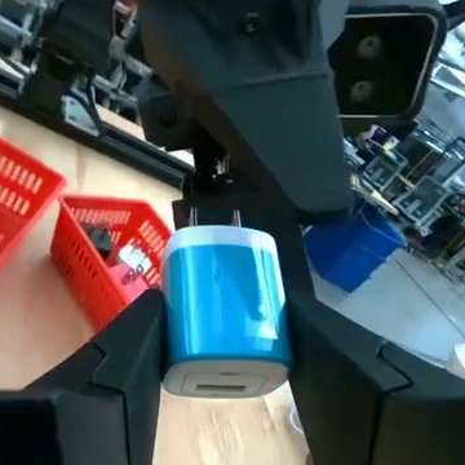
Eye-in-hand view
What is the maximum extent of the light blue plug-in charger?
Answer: 4.2 centimetres
